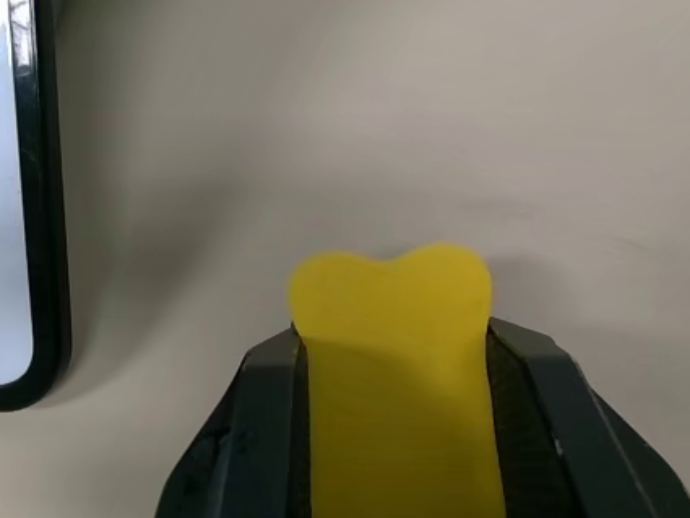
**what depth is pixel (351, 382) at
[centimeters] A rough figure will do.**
9 cm

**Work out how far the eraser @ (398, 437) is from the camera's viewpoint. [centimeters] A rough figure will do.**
9 cm

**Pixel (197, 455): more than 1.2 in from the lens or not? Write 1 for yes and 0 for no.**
1

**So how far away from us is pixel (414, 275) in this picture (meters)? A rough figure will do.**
0.10 m

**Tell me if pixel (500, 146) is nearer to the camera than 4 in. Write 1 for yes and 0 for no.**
0

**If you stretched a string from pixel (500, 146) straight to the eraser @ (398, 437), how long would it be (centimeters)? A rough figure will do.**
7 cm

